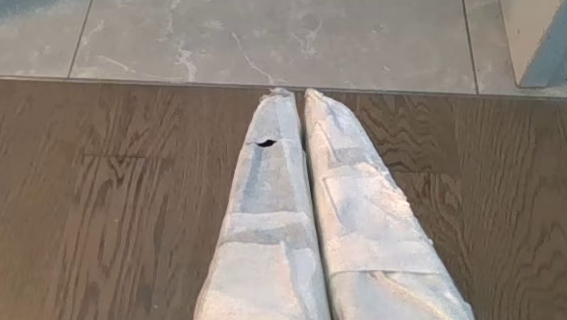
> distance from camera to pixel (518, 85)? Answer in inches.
37.1in
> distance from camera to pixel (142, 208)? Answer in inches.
32.3in
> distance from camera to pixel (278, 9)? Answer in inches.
40.2in
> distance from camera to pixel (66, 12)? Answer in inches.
39.7in
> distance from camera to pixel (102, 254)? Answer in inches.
30.9in
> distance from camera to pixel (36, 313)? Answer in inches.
29.2in
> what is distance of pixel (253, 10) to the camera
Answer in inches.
40.1in
